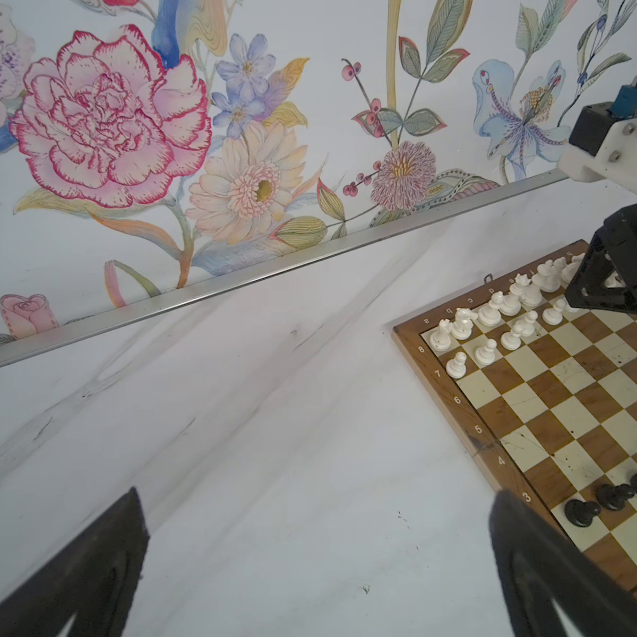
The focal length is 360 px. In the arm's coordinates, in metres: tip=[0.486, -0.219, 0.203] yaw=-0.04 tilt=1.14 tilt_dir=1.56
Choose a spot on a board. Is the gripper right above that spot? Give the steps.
Board: pixel (565, 416)
Where the gripper would land: (332, 579)
Gap right in the picture ≈ 0.186 m
Gap up in the picture ≈ 0.095 m
Picture right, in the arm's axes = (cos(yaw), sin(yaw)) = (cos(-0.04), sin(-0.04)) = (0.999, -0.040)
Picture up, in the arm's axes = (-sin(yaw), cos(yaw)) = (0.040, 0.999)
Move = gap right * picture right + gap up * picture up = 0.186 * (0.999, -0.040) + 0.095 * (0.040, 0.999) = (0.190, 0.087) m
New position = tip + move = (0.486, -0.219) + (0.190, 0.087) = (0.676, -0.132) m
Distance to move = sqrt(0.190^2 + 0.087^2) = 0.209 m
Lined up (within 0.02 m)? 0.209 >= 0.02, so no
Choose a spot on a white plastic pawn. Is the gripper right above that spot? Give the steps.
White plastic pawn: pixel (488, 352)
Where the gripper would land: (332, 579)
Gap right in the picture ≈ 0.138 m
Gap up in the picture ≈ 0.146 m
Picture right, in the arm's axes = (cos(yaw), sin(yaw)) = (cos(-0.04), sin(-0.04)) = (0.999, -0.040)
Picture up, in the arm's axes = (-sin(yaw), cos(yaw)) = (0.040, 0.999)
Move = gap right * picture right + gap up * picture up = 0.138 * (0.999, -0.040) + 0.146 * (0.040, 0.999) = (0.144, 0.140) m
New position = tip + move = (0.486, -0.219) + (0.144, 0.140) = (0.630, -0.079) m
Distance to move = sqrt(0.144^2 + 0.140^2) = 0.201 m
Lined up (within 0.02 m)? 0.201 >= 0.02, so no
